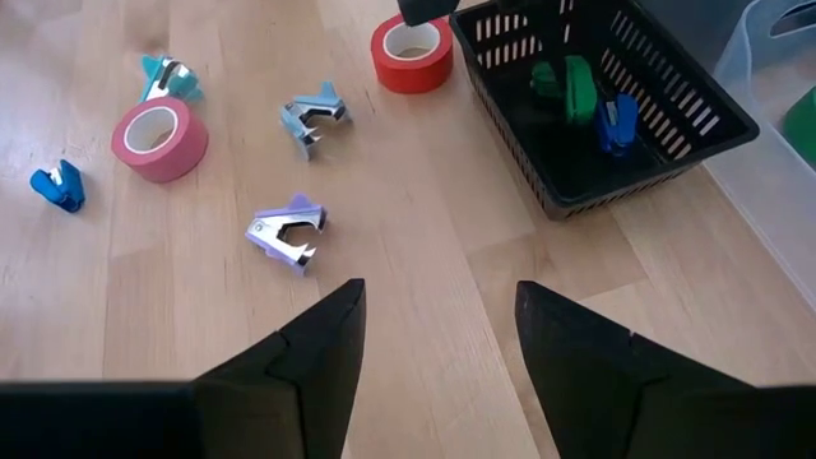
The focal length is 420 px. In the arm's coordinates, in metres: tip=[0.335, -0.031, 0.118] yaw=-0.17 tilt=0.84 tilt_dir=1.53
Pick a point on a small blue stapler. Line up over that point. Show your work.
Small blue stapler: pixel (60, 185)
Going straight down, the gripper lands at: (461, 371)
Gap right in the picture ≈ -0.285 m
Gap up in the picture ≈ 0.131 m
Picture right, in the arm's axes = (cos(yaw), sin(yaw)) = (cos(-0.17), sin(-0.17)) = (0.986, -0.169)
Picture up, in the arm's axes = (-sin(yaw), cos(yaw)) = (0.169, 0.986)
Move = gap right × picture right + gap up × picture up = -0.285 × (0.986, -0.169) + 0.131 × (0.169, 0.986) = (-0.259, 0.177) m
Target = tip + move = (0.335, -0.031) + (-0.259, 0.177) = (0.076, 0.146) m
Length of the move = √((-0.259)² + 0.177²) = 0.314 m
Lined up before moving (within 0.02 m)? 0.314 ≥ 0.02, so no
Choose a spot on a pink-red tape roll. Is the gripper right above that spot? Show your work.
Pink-red tape roll: pixel (161, 138)
Going straight down, the gripper lands at: (461, 371)
Gap right in the picture ≈ -0.219 m
Gap up in the picture ≈ 0.171 m
Picture right, in the arm's axes = (cos(yaw), sin(yaw)) = (cos(-0.17), sin(-0.17)) = (0.986, -0.169)
Picture up, in the arm's axes = (-sin(yaw), cos(yaw)) = (0.169, 0.986)
Move = gap right × picture right + gap up × picture up = -0.219 × (0.986, -0.169) + 0.171 × (0.169, 0.986) = (-0.187, 0.206) m
Target = tip + move = (0.335, -0.031) + (-0.187, 0.206) = (0.148, 0.175) m
Length of the move = √((-0.187)² + 0.206²) = 0.278 m
Lined up (within 0.02 m)? 0.278 ≥ 0.02, so no
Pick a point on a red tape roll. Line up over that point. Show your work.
Red tape roll: pixel (413, 54)
Going straight down, the gripper lands at: (461, 371)
Gap right in the picture ≈ -0.024 m
Gap up in the picture ≈ 0.237 m
Picture right, in the arm's axes = (cos(yaw), sin(yaw)) = (cos(-0.17), sin(-0.17)) = (0.986, -0.169)
Picture up, in the arm's axes = (-sin(yaw), cos(yaw)) = (0.169, 0.986)
Move = gap right × picture right + gap up × picture up = -0.024 × (0.986, -0.169) + 0.237 × (0.169, 0.986) = (0.016, 0.238) m
Target = tip + move = (0.335, -0.031) + (0.016, 0.238) = (0.351, 0.207) m
Length of the move = √(0.016² + 0.238²) = 0.239 m
Lined up before moving (within 0.02 m)? 0.239 ≥ 0.02, so no
